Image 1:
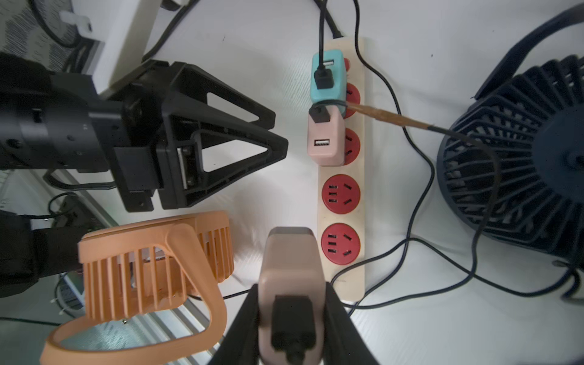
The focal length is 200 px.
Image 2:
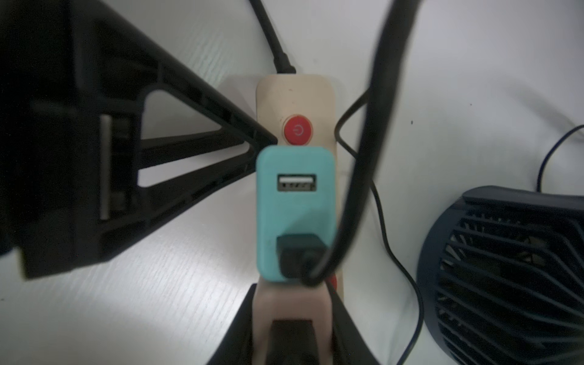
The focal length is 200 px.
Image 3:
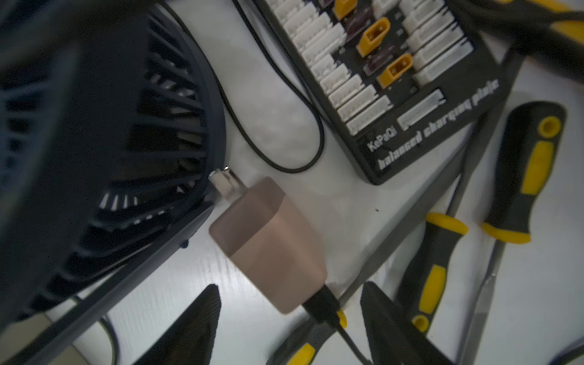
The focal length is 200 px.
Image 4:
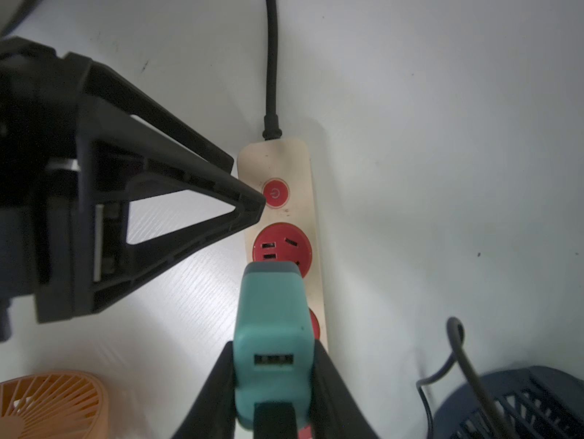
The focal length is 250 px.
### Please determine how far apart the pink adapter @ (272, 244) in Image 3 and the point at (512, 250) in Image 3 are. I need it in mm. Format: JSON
{"estimate_mm": 137}

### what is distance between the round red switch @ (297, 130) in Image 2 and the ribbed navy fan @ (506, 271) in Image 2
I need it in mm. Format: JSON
{"estimate_mm": 131}

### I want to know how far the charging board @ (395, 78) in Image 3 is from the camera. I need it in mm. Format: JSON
{"estimate_mm": 91}

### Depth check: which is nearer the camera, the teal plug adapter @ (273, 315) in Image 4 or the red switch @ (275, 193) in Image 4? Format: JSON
{"estimate": "teal plug adapter"}

